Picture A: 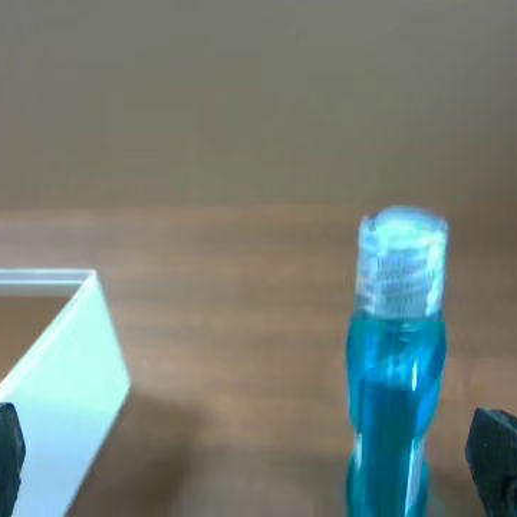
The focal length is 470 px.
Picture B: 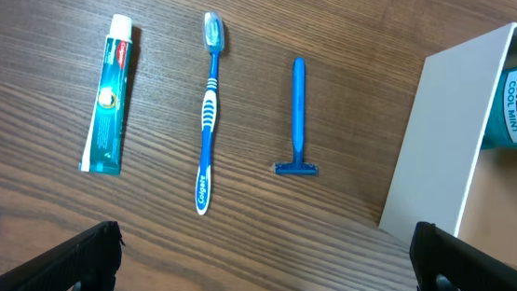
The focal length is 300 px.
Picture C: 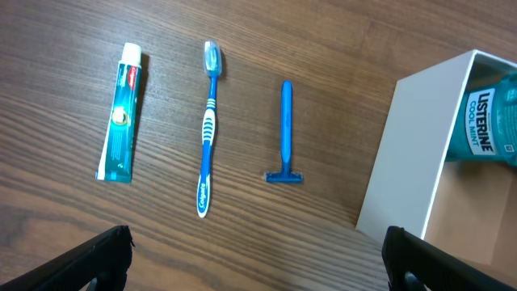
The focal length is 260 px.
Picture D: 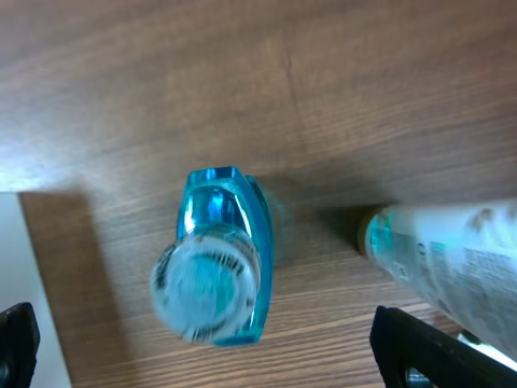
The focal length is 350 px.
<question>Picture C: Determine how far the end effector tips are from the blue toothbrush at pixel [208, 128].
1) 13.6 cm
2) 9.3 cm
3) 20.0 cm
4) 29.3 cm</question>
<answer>3</answer>
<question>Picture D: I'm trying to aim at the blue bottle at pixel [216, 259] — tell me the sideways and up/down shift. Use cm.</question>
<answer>0.1 cm right and 1.0 cm up</answer>
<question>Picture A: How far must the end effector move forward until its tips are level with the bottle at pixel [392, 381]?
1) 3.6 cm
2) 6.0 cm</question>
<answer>2</answer>
